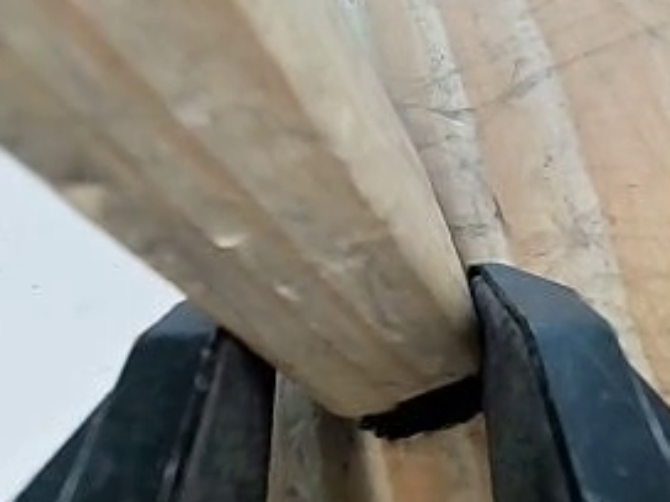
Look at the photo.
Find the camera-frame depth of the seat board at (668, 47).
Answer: Roughly 12.5 cm.
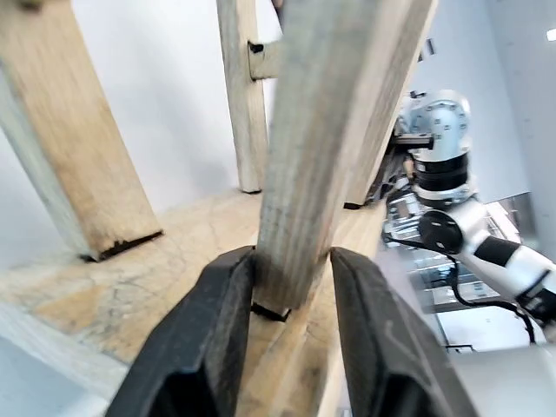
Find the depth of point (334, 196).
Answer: Roughly 7.9 cm.
